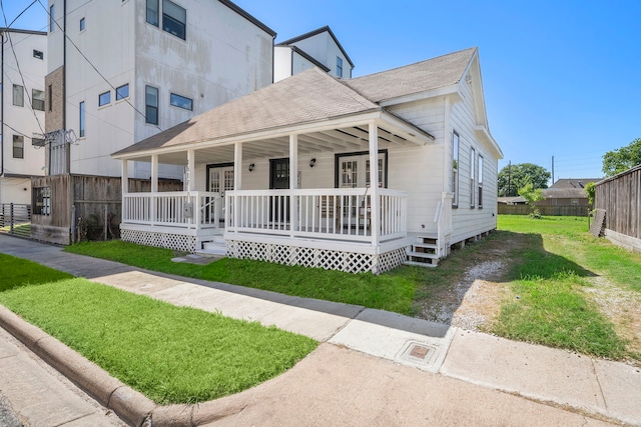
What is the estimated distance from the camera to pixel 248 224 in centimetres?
884

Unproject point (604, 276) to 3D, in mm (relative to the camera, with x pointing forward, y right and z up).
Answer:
(6418, 5627, -1250)

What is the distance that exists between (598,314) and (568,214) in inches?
1594

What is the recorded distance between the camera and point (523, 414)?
2.39 metres

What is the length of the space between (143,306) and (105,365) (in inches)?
68.5

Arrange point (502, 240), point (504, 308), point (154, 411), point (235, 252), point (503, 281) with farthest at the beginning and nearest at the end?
point (502, 240) → point (235, 252) → point (503, 281) → point (504, 308) → point (154, 411)

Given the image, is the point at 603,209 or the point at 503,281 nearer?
the point at 503,281

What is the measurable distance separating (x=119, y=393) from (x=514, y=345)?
3894 millimetres

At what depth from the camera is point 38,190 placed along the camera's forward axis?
1281cm

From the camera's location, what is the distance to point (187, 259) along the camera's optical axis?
836 cm

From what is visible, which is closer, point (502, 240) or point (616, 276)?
point (616, 276)

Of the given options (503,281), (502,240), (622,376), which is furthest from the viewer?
(502,240)

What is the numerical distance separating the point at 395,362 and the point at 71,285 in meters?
5.83

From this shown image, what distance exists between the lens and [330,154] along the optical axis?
9555 millimetres

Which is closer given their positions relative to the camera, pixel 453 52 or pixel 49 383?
pixel 49 383

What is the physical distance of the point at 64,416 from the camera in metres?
2.58

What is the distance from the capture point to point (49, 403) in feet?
9.04

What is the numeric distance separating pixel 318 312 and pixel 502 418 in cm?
267

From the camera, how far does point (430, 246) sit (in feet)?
24.1

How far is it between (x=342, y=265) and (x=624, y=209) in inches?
377

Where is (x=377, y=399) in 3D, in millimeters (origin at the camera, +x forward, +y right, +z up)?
(2584, 452, -1486)

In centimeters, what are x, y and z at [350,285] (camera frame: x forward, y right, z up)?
(572, 52, -127)

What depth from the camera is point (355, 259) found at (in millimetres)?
6469
